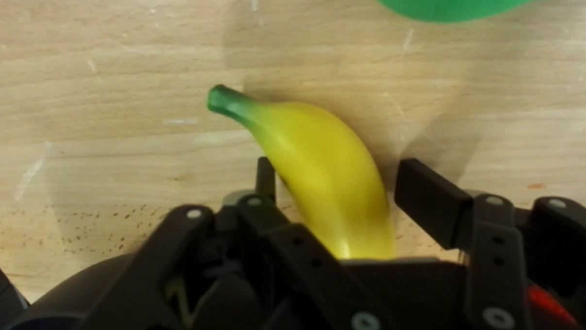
<question>Estimate, in the real 3D scene, the distance from the yellow banana seen at (326, 152) to pixel (125, 208). Use cm. Digits only.</question>
<answer>13.4</answer>
<question>How far does the camera sit from the yellow banana seen at (326, 152) in cm? Digits only.</question>
<answer>13.4</answer>
<question>Report the depth value at pixel (546, 57). Use cm. Digits only.</question>
<answer>12.3</answer>
<question>Now find how far pixel (68, 204) is from pixel (17, 78). Use cm. Digits only.</question>
<answer>7.6</answer>
<question>Which is the far one, pixel (281, 130) or pixel (68, 204)?</question>
<answer>pixel (68, 204)</answer>
<question>Give me the difference in range between pixel (17, 78) and pixel (523, 60), the first being farther. Use cm. Digits only.</question>
<answer>5.2</answer>
<question>Report the depth value at pixel (125, 208). Use cm. Digits only.</question>
<answer>20.6</answer>
